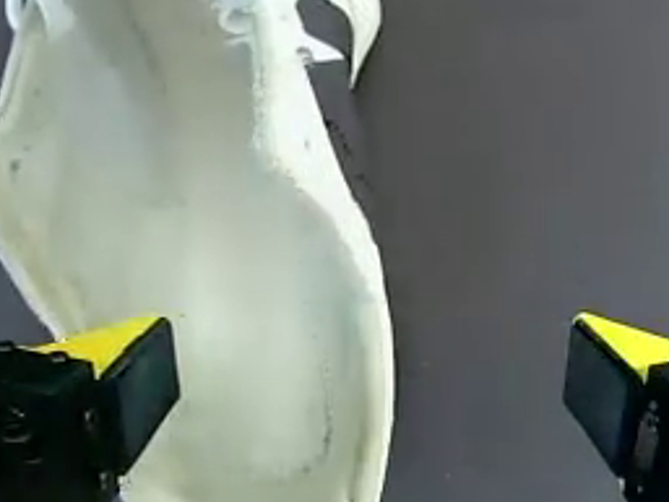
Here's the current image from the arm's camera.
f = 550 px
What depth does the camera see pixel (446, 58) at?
Around 19.6 cm

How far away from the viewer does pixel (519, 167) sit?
Around 20.4 cm

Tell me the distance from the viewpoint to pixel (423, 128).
Around 20.0 cm

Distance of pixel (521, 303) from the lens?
Around 21.2 cm

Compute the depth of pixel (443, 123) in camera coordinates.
Around 20.0 cm

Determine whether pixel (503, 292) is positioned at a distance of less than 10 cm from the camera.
No

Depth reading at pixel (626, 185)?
Around 20.7 cm

